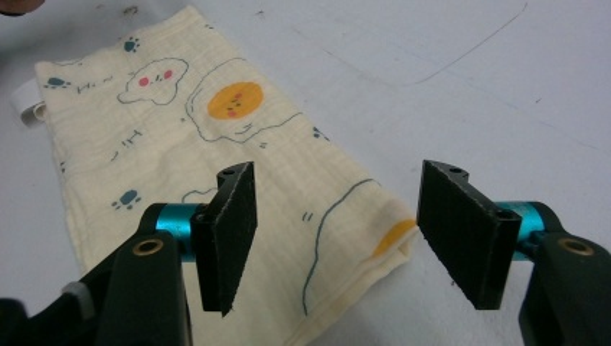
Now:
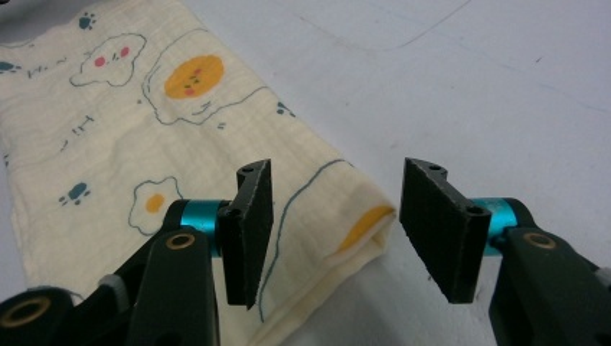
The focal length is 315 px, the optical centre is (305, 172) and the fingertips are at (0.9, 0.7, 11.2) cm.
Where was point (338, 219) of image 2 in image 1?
[370, 229]
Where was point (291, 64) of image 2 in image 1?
[321, 93]
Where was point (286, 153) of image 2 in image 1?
[322, 172]
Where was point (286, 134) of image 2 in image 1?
[321, 155]
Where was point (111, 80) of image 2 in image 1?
[156, 98]
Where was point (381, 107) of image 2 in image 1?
[402, 135]
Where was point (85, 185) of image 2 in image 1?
[136, 192]
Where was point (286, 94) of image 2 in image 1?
[317, 120]
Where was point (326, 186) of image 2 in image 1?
[358, 201]
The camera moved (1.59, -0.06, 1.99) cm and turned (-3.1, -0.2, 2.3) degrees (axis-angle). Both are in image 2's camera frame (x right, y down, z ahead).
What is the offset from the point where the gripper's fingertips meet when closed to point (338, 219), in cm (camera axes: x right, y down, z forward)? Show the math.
Match in image 1: (370, 229)
Lens distortion: small
Corrected for the turn = (370, 229) rotated by (3.1, 0.2, -2.3) degrees = (372, 209)
Parallax in x = 372 − 338 = 34 px
Pixels from centre = 372 − 305 = 67 px
Depth = (focal length × move right − pixels from centre × move ahead) ÷ parallax = (315 × 1.59 − 67 × 1.99) ÷ 34 = (500.85 − 133.33) ÷ 34 = 367.52 ÷ 34 = 10.8 cm
Right of the camera = (x − centre x) × depth ÷ focal length = (338 − 305) × 10.8 ÷ 315 = 1.1 cm
Down from the camera = (y − centre y) × depth ÷ focal length = (219 − 172) × 10.8 ÷ 315 = 1.6 cm
Offset = (right, down, depth) − fingertips = (1.1, 1.6, 10.8) − (0.9, 0.7, 11.2) = (0.2, 0.9, -0.4) cm
Between the fingers? yes
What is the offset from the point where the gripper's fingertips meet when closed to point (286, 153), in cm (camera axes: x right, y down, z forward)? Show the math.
Match in image 1: (322, 172)
Lens distortion: small
Corrected for the turn = (322, 172) rotated by (3.1, 0.2, -2.3) degrees = (323, 154)
Parallax in x = 323 − 286 = 37 px
Pixels from centre = 323 − 305 = 18 px
Depth = (focal length × move right − pixels from centre × move ahead) ÷ parallax = (315 × 1.59 − 18 × 1.99) ÷ 37 = (500.85 − 35.82) ÷ 37 = 465.03 ÷ 37 = 12.6 cm
Right of the camera = (x − centre x) × depth ÷ focal length = (286 − 305) × 12.6 ÷ 315 = -0.8 cm
Down from the camera = (y − centre y) × depth ÷ focal length = (153 − 172) × 12.6 ÷ 315 = -0.8 cm
Offset = (right, down, depth) − fingertips = (-0.8, -0.8, 12.6) − (0.9, 0.7, 11.2) = (-1.7, -1.5, 1.4) cm
Between the fingers? no
